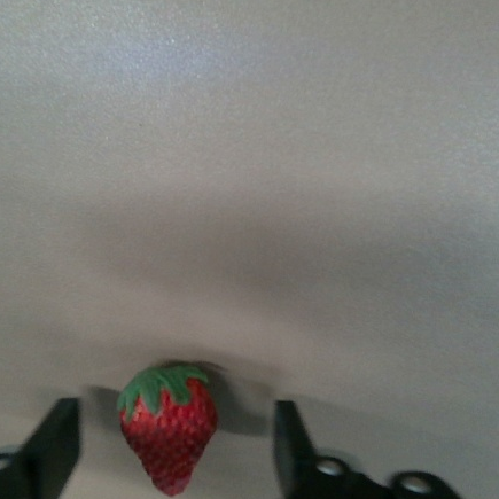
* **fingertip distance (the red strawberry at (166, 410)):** 3.4 cm
